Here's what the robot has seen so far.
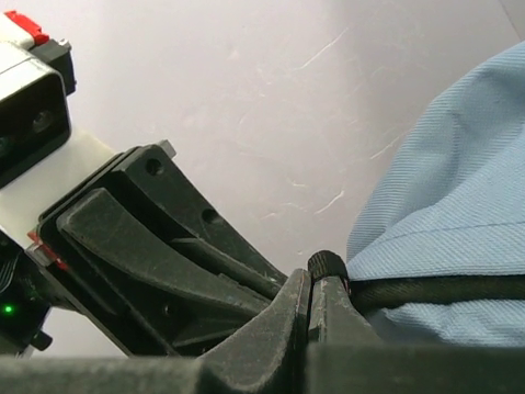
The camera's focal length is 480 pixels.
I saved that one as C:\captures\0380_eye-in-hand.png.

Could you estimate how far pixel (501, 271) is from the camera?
11.9 centimetres.
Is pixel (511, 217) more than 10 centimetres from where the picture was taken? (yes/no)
Yes.
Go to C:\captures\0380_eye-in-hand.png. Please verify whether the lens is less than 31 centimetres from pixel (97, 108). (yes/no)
No.
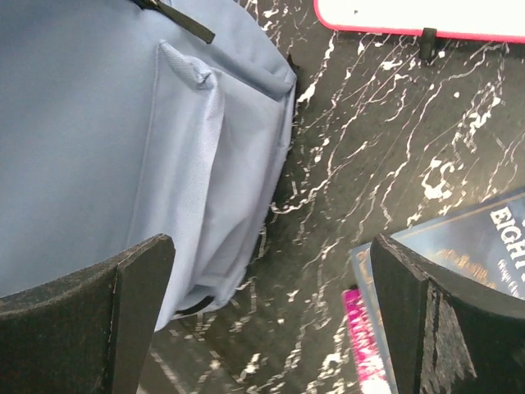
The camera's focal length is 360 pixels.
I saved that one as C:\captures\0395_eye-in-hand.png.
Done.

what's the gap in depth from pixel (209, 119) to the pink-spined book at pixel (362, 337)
Just about 6.1 centimetres.
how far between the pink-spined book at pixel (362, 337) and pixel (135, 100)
My estimate is 29.6 centimetres.
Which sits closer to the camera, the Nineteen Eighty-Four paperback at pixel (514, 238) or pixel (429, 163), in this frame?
The Nineteen Eighty-Four paperback at pixel (514, 238) is the nearer one.
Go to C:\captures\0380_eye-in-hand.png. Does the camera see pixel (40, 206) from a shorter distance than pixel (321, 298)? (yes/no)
No.
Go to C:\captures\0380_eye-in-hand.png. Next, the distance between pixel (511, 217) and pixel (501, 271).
My estimate is 2.0 centimetres.
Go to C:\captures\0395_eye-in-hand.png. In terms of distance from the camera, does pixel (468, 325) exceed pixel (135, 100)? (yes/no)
No.
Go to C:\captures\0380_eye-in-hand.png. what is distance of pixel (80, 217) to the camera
Depth: 19.4 centimetres.
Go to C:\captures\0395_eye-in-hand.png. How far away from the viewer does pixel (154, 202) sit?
29.4 centimetres.
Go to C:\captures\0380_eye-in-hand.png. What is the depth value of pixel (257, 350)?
I'd say 8.2 centimetres.
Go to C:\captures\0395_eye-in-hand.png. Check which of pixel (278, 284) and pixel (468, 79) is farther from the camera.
That would be pixel (278, 284).
